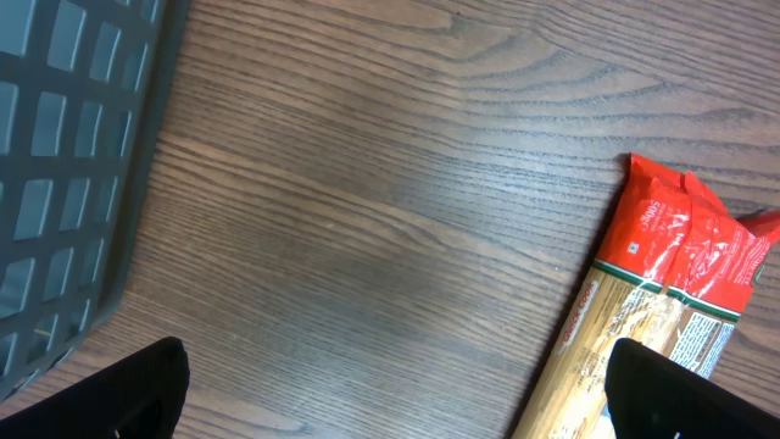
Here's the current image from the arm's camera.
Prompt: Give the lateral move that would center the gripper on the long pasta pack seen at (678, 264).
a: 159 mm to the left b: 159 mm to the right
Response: b

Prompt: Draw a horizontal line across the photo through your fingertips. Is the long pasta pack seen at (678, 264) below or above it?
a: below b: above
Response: b

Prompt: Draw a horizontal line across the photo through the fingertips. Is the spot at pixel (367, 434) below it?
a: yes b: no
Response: a

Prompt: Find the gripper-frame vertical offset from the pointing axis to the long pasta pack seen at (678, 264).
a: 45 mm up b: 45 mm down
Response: b

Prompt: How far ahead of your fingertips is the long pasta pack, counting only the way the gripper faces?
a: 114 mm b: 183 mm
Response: a

